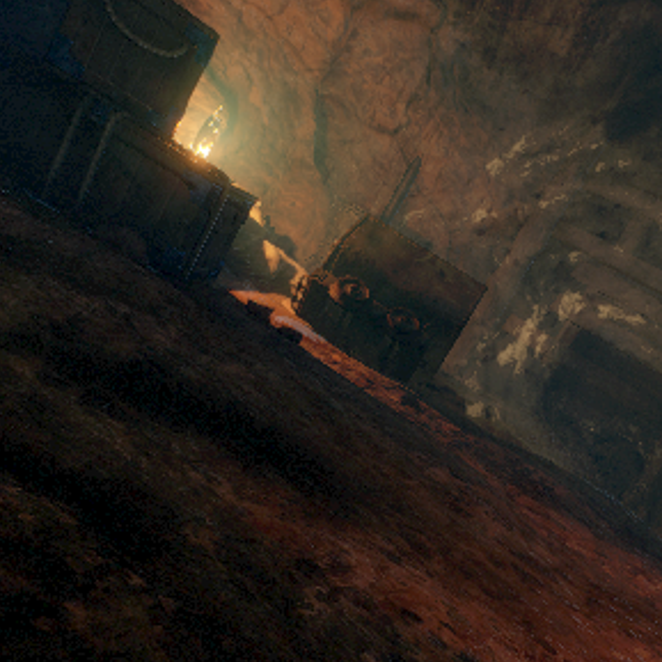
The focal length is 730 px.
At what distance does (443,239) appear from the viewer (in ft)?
36.0

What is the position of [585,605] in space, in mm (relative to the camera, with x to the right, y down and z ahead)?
(1357, 1462, 3581)

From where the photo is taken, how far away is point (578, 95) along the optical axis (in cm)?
1028

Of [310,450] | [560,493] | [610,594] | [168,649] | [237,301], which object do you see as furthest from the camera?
[237,301]

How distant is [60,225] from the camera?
489 centimetres

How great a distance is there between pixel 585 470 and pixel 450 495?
5366 mm

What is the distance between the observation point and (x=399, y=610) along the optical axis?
2.41 metres

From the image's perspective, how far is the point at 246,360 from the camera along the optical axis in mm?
4409

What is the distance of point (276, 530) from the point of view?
2.53m

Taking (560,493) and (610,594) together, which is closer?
(610,594)

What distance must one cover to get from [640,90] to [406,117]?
3.01 metres

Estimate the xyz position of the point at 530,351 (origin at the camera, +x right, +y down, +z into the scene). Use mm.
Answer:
(3063, 367, 11041)

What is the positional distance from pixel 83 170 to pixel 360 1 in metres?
5.27

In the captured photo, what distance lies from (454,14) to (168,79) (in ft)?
17.7

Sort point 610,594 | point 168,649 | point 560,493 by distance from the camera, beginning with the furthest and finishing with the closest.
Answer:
point 560,493 → point 610,594 → point 168,649

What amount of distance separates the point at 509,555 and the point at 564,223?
6853 millimetres

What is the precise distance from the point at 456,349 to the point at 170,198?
16.2 feet

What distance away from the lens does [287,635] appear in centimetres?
179

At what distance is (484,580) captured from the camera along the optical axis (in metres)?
3.18

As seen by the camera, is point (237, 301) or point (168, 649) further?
point (237, 301)

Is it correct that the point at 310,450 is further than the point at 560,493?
No

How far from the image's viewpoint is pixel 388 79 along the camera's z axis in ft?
35.0

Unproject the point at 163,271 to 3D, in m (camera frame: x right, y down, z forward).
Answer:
(-1.27, -0.39, 6.16)
